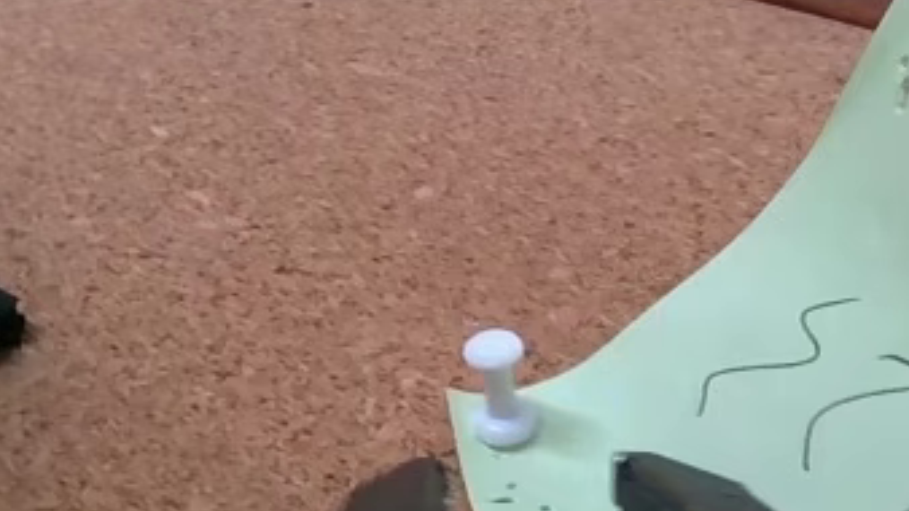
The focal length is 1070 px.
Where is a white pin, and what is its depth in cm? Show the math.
Location: (504, 423)
Edges: (492, 329), (509, 448)
Span in the image = sqrt((509 - 492)^2 + (448 - 329)^2) = 120 px
True span: about 1.4 cm
Depth = focal length * true span / span in the image = 1070 * 1.4 / 120 = 12.5 cm
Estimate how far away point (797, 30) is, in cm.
20.1
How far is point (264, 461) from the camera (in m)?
0.126
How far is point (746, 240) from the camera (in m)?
0.136
